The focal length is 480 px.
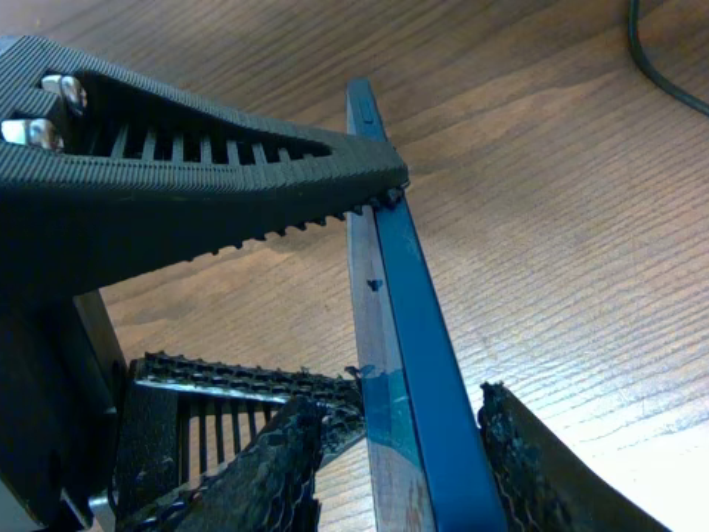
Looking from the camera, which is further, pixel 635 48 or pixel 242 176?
pixel 635 48

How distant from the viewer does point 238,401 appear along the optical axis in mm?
156

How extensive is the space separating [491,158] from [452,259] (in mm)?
57

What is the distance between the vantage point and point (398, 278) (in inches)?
3.18

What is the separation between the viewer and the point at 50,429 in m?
0.107

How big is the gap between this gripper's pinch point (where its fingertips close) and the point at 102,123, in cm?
8.4

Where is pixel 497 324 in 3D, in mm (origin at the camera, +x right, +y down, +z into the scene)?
(75, 31, 248)

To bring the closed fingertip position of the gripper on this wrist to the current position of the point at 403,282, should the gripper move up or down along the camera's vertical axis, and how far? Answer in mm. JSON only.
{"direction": "up", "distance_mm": 32}

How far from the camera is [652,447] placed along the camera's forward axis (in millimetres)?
224

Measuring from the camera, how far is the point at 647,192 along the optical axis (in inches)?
8.99

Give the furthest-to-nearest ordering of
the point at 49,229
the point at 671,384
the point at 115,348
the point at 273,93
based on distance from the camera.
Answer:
1. the point at 273,93
2. the point at 671,384
3. the point at 115,348
4. the point at 49,229

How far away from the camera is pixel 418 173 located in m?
0.262

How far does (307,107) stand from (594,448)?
0.242m

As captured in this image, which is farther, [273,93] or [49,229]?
[273,93]

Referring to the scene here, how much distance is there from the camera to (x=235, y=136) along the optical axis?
10.1 centimetres

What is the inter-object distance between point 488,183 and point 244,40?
17.4 centimetres

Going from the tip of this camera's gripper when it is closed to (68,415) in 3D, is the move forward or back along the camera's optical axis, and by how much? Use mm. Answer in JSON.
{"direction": "forward", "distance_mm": 25}

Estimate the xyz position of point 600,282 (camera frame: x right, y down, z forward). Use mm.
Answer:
(124, 9, 234)

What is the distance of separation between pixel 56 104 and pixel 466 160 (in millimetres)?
206

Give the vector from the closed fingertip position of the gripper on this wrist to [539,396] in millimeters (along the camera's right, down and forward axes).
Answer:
(89, 33, 146)

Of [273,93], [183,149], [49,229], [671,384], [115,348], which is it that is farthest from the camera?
[273,93]

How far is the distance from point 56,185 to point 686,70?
273 millimetres

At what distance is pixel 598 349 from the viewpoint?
9.16 inches

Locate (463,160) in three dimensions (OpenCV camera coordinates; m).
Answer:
(0.059, -0.057, 0.256)

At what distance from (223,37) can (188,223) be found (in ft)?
0.872

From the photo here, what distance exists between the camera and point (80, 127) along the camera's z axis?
9.2 cm

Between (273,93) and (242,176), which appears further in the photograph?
(273,93)
